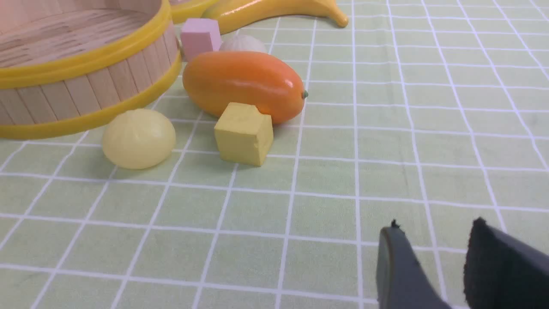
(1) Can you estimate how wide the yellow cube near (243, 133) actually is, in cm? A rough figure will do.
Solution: I'd say 5 cm.
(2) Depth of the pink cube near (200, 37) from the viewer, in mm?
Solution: Around 416 mm.
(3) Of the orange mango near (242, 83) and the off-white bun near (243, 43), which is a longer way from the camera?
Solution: the off-white bun
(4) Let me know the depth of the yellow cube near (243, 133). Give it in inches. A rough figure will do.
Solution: The depth is 12 in.
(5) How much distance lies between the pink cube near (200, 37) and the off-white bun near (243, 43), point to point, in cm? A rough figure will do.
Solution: Roughly 7 cm.
